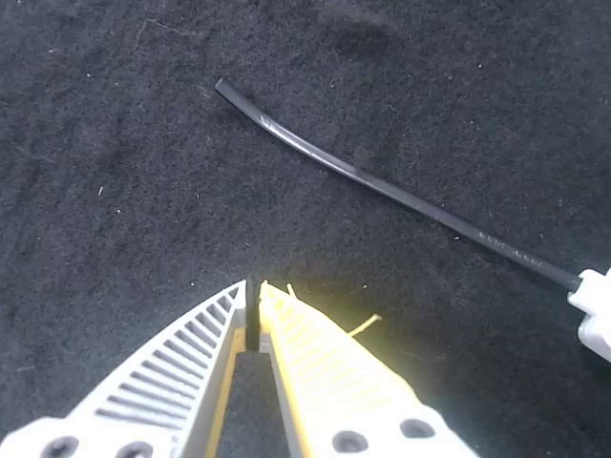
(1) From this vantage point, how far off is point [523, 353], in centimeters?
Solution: 12.5 centimeters.
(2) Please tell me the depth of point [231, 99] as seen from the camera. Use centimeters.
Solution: 14.7 centimeters.
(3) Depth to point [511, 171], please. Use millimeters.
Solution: 133 millimeters.
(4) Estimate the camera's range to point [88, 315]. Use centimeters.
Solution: 14.0 centimeters.
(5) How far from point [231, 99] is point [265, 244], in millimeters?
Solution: 51 millimeters.
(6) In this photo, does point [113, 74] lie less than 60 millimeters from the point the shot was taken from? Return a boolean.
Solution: False
